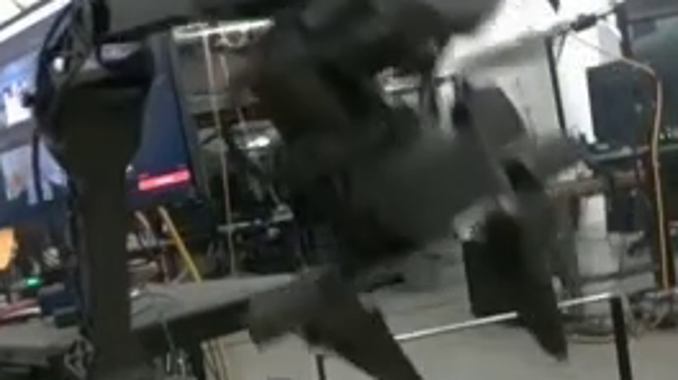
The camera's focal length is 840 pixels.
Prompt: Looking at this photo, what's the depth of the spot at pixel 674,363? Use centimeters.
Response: 413 cm

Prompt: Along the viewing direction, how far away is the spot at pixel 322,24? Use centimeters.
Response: 41 cm

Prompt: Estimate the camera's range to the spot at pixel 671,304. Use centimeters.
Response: 484 cm

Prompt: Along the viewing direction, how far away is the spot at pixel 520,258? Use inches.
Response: 16 in

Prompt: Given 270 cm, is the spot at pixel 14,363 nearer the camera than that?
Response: Yes

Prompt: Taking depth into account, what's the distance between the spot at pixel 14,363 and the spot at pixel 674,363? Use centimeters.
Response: 365 cm

